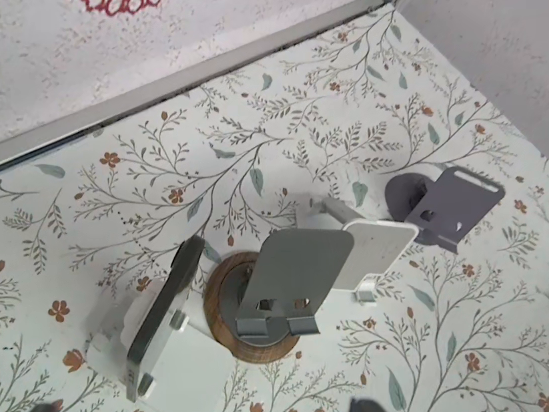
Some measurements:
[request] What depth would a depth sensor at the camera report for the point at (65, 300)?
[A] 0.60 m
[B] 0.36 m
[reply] B
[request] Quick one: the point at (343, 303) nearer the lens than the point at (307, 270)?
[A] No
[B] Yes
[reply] A
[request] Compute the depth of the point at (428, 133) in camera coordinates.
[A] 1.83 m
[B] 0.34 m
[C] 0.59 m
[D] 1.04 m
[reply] C
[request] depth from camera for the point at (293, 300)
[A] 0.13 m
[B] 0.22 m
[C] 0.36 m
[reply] C
